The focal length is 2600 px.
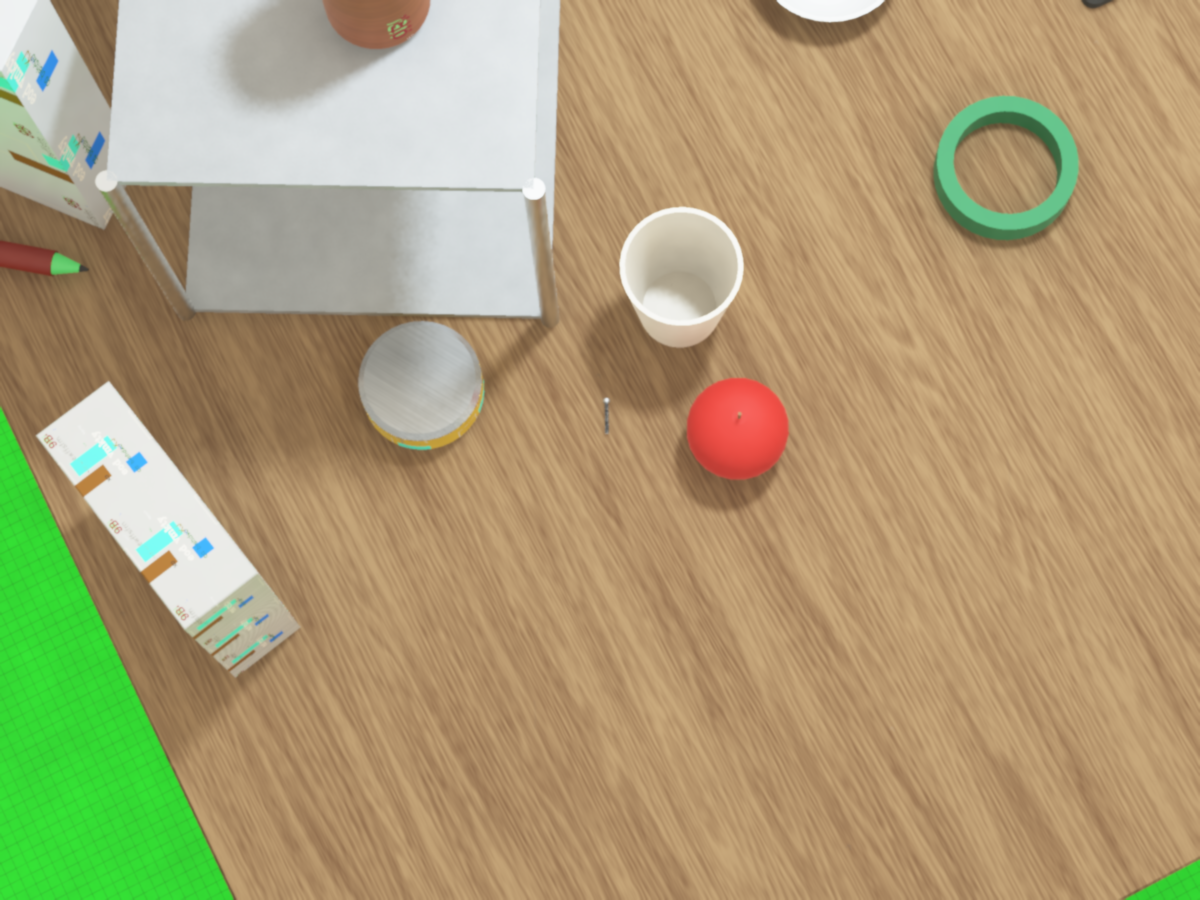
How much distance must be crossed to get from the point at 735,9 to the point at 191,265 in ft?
1.42

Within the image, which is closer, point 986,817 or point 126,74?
point 126,74

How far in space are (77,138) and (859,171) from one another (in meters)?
0.55

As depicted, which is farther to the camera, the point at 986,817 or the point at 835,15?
the point at 835,15

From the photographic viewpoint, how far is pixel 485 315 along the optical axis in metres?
1.82

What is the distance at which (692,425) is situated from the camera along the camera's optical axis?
1759mm

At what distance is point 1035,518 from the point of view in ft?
5.87

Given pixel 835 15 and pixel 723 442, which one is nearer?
pixel 723 442

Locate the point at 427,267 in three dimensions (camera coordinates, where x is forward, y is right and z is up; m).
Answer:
(1.830, -0.121, 0.128)

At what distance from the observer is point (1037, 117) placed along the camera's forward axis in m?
1.83

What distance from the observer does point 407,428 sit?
1.77m

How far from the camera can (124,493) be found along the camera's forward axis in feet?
5.23

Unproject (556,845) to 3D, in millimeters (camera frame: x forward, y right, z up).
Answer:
(1743, -29, -265)

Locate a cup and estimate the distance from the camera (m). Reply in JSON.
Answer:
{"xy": [681, 274], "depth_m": 1.829}

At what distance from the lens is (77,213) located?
6.013 ft

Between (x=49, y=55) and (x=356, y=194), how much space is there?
29.2 centimetres

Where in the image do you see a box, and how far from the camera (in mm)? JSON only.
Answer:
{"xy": [167, 530], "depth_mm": 1588}

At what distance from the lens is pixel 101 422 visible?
1604 millimetres

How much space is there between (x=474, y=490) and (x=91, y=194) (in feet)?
1.09
